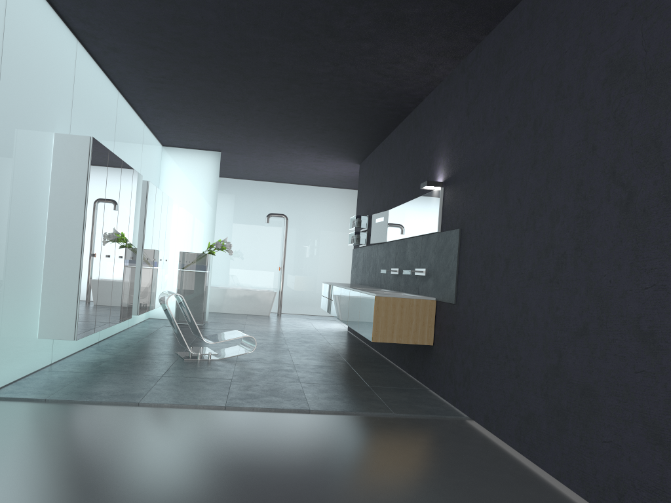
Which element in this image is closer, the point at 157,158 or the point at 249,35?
the point at 249,35

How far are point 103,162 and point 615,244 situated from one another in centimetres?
558

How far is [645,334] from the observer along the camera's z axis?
315 centimetres

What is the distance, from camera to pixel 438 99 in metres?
7.41

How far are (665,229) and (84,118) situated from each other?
6.61m

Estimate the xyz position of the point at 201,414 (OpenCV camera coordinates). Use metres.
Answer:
(-1.16, 1.31, 5.03)

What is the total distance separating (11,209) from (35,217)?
59 cm

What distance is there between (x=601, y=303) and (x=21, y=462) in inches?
146

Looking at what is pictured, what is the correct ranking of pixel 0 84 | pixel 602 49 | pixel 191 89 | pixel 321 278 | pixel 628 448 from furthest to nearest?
pixel 321 278 > pixel 191 89 > pixel 0 84 > pixel 602 49 > pixel 628 448

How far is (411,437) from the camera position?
4.81m

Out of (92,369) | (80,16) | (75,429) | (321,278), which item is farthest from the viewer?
(321,278)

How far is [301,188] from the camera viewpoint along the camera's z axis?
1691 centimetres

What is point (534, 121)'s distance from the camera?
4.66 m

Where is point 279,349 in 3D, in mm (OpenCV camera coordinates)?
(-899, 1368, 9318)

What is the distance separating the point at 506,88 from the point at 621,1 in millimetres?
1688

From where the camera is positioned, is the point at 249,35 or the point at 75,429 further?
the point at 249,35

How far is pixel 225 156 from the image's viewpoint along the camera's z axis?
13.4 m

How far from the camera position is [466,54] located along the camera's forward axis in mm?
6372

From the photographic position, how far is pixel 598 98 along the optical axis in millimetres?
3771

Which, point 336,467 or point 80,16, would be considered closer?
point 336,467

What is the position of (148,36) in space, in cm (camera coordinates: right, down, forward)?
(-210, -256, 652)

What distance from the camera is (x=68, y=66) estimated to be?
6.52 m

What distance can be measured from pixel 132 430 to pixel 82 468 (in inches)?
33.8
